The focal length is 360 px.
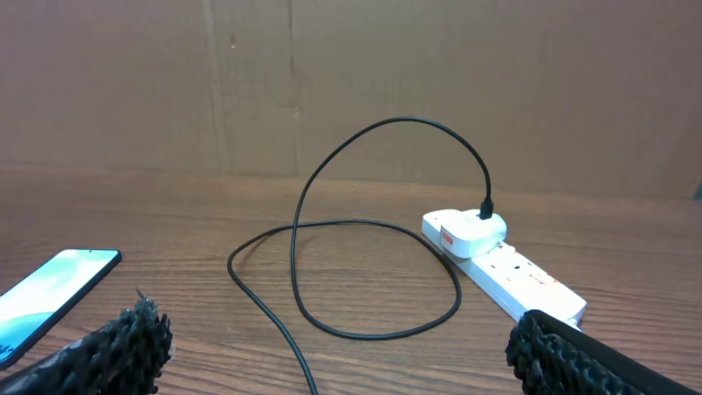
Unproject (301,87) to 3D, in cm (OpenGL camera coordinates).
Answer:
(-7.7, 17.9, -58.6)

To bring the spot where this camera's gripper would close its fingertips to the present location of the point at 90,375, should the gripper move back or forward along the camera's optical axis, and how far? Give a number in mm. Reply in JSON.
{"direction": "back", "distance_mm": 29}

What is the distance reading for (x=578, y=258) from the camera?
16.81 inches

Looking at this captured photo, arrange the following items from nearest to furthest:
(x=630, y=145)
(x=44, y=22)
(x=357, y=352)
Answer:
(x=357, y=352) < (x=630, y=145) < (x=44, y=22)

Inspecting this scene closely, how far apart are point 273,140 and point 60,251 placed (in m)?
0.340

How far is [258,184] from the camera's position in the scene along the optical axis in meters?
0.618

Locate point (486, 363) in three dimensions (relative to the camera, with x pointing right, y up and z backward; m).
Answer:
(0.116, -0.140, -0.295)

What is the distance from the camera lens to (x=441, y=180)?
62.0cm

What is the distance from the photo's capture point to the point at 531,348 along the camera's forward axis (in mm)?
90

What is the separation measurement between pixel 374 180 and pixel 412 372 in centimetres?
38.9

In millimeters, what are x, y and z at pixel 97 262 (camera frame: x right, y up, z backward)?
(-286, -76, -402)

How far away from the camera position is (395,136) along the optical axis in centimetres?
60.0

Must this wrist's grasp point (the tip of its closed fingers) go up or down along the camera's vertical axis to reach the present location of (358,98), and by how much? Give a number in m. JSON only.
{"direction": "up", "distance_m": 0.194}

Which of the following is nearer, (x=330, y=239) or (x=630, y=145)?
(x=330, y=239)

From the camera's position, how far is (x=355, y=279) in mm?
392

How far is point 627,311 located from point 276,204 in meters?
0.449

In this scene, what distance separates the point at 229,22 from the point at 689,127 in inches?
28.56

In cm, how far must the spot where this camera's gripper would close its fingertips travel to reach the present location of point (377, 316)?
26.3

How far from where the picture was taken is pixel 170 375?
284 mm

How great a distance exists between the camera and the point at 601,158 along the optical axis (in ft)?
1.873

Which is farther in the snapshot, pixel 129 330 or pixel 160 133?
pixel 160 133

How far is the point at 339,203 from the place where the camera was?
0.558 m

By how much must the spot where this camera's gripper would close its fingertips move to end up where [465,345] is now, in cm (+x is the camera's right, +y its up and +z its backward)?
(10.4, -9.6, -21.7)

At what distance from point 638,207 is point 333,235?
47.6 centimetres

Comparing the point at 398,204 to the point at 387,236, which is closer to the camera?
the point at 387,236

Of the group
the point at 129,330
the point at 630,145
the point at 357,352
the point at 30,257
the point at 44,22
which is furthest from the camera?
the point at 44,22

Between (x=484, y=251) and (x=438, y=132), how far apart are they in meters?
0.260
